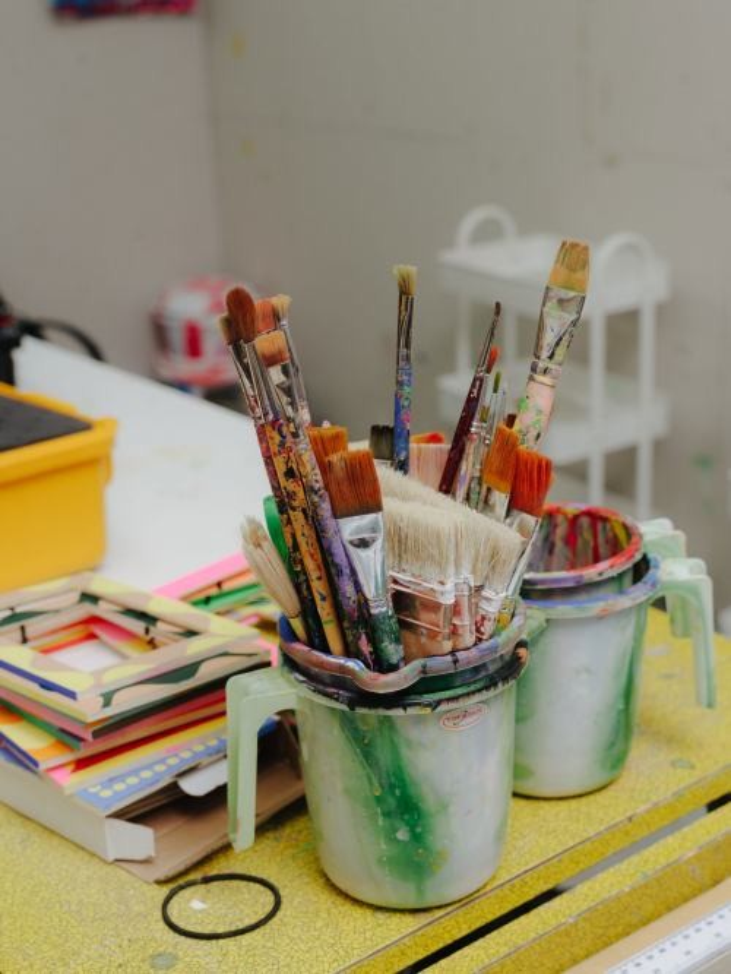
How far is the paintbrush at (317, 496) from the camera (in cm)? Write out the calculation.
Edges: (265, 332), (359, 658)
Actual span across the view ≈ 19.7 cm
Span in the image = √((359 - 265)² + (658 - 332)²) = 339 px
Focal length ≈ 1260 px
Depth = focal length · actual span / span in the image = 1260 · 19.7 / 339 = 73.2 cm
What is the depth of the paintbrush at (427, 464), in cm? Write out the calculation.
Edges: (434, 441), (434, 489)
Actual span across the view ≈ 3.4 cm
Span in the image = 489 - 441 = 48 px
Depth = focal length · actual span / span in the image = 1260 · 3.4 / 48 = 89.2 cm
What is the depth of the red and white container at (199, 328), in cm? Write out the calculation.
Edges: (195, 279), (195, 393)
Actual span across the view ≈ 31.7 cm
Span in the image = 393 - 279 = 114 px
Depth = focal length · actual span / span in the image = 1260 · 31.7 / 114 = 350.4 cm
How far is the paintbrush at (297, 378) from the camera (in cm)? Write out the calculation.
Edges: (281, 294), (304, 424)
Actual span across the view ≈ 7.7 cm
Span in the image = √((304 - 281)² + (424 - 294)²) = 132 px
Depth = focal length · actual span / span in the image = 1260 · 7.7 / 132 = 73.5 cm
